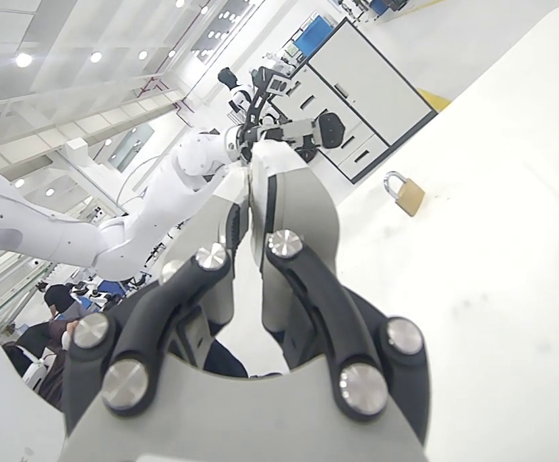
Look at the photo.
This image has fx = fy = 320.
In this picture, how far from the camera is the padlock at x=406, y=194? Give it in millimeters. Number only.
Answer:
470
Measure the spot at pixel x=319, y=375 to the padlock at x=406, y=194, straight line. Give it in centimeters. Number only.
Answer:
44.4
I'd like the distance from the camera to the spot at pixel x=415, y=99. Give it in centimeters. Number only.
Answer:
208.3
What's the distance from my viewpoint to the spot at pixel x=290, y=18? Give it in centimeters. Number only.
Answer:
506.9
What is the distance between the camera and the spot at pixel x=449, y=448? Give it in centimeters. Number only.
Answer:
26.7
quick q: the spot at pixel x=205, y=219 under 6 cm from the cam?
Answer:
No.
